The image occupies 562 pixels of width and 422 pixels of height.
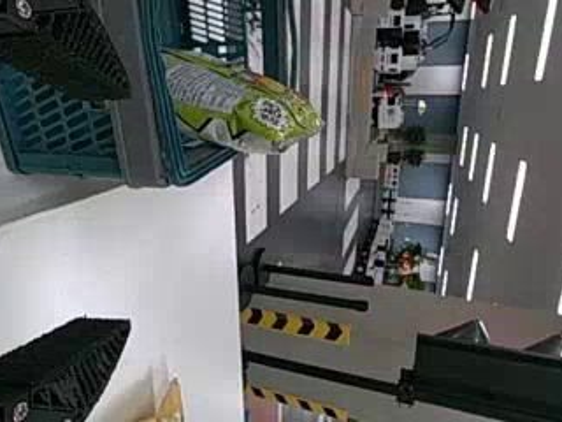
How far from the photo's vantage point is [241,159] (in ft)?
8.356

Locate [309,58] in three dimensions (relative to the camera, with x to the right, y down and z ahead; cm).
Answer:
(29.6, -156.0, 389.9)

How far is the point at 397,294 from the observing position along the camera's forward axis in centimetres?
311.3

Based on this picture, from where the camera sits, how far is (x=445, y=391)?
164.7cm

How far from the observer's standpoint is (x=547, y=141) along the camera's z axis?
16.009 feet

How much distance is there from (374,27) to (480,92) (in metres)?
4.382

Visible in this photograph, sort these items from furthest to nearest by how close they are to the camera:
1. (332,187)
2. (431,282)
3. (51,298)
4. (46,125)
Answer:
(431,282) > (332,187) > (51,298) > (46,125)

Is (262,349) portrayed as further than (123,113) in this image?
Yes

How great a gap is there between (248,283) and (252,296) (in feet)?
0.468

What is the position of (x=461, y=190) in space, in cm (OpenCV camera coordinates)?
(537.7, -60.5, 1146.9)

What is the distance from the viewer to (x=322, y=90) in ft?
14.841

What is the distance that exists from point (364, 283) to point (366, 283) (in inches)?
0.61

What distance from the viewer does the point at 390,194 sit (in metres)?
14.692

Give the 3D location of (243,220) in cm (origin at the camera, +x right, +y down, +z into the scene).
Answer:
(-26.7, 6.8, 269.4)

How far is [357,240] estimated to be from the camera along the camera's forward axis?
9539 millimetres

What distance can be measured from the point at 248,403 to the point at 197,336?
2.672m

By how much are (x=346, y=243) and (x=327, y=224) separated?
7.368ft

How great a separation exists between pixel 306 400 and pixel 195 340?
2437 millimetres

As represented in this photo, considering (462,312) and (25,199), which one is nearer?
(25,199)

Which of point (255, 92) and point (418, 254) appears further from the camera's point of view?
point (418, 254)

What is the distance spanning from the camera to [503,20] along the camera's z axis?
808.9cm

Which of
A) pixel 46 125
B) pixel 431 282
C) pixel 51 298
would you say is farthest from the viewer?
pixel 431 282

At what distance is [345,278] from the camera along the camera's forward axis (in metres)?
2.904
